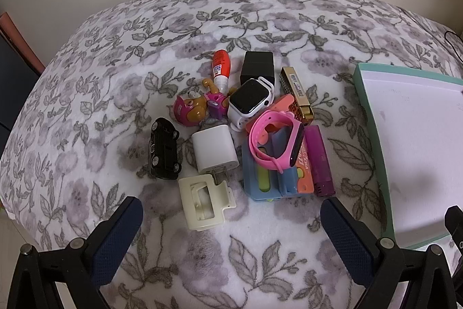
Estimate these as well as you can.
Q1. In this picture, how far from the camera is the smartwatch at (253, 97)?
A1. 21 cm, roughly.

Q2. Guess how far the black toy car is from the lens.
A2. Around 21 cm.

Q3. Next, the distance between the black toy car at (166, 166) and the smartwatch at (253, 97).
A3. Looks like 12 cm.

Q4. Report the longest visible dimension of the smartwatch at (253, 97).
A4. 6 cm end to end.

